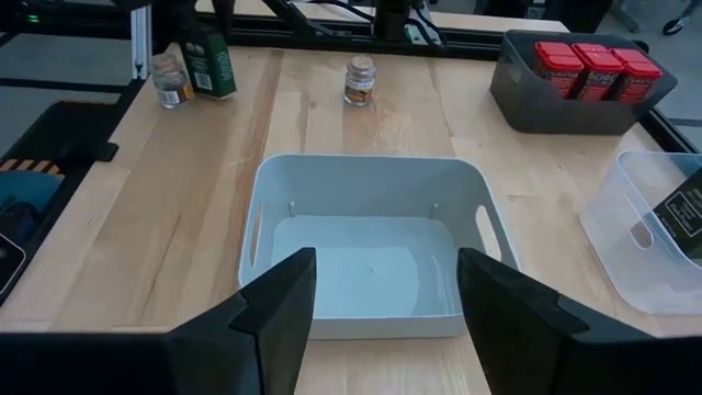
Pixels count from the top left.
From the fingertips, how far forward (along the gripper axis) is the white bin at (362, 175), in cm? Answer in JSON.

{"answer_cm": 21.9}

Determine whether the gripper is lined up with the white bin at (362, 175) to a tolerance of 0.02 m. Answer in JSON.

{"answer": false}

